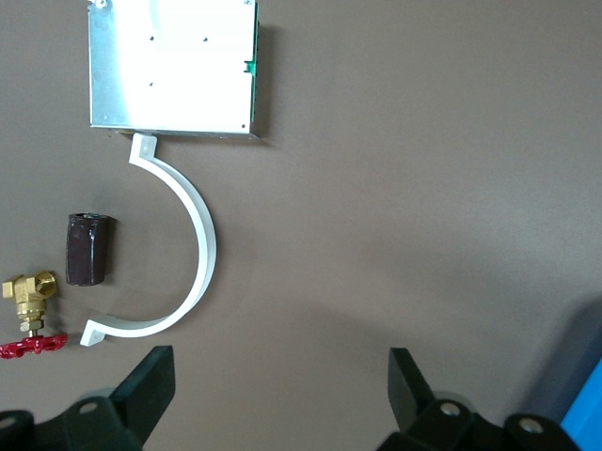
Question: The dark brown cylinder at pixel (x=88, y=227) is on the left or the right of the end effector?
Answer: Left

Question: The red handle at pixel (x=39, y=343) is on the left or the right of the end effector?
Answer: Left

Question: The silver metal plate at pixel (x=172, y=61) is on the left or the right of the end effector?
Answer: Left

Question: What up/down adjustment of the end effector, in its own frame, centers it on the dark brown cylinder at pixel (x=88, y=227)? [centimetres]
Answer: Up: 5.0 centimetres

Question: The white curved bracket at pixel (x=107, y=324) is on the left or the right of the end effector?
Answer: Left

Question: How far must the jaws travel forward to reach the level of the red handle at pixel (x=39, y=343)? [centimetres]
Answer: About 14.8 centimetres

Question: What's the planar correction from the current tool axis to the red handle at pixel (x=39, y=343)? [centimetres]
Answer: Left: 22.2 centimetres, down: 5.1 centimetres

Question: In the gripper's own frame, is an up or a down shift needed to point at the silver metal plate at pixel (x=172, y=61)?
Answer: Up

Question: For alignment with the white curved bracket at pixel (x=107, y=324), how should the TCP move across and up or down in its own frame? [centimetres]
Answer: Left: 16.7 centimetres, down: 3.8 centimetres

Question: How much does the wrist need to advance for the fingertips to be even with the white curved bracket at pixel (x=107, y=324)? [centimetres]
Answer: About 16.0 centimetres

